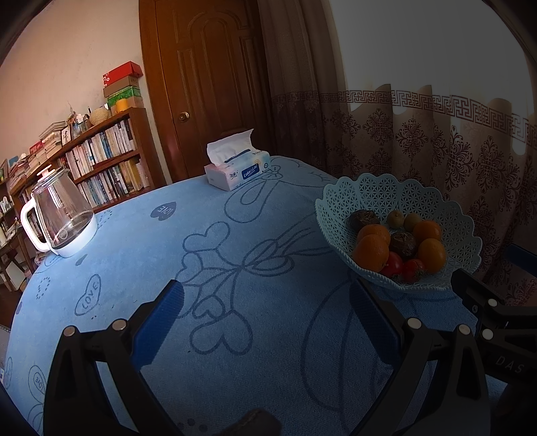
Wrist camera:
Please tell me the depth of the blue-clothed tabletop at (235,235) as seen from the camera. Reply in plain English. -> Estimated at 294 mm.
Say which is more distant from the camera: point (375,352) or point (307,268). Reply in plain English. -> Point (307,268) lies farther out.
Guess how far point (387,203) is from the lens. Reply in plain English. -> Roughly 274 mm from the viewpoint.
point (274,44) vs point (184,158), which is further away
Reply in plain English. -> My answer is point (184,158).
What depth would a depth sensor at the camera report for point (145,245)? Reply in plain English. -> 303 mm from the camera.
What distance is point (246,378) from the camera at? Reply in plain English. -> The depth is 132 mm.
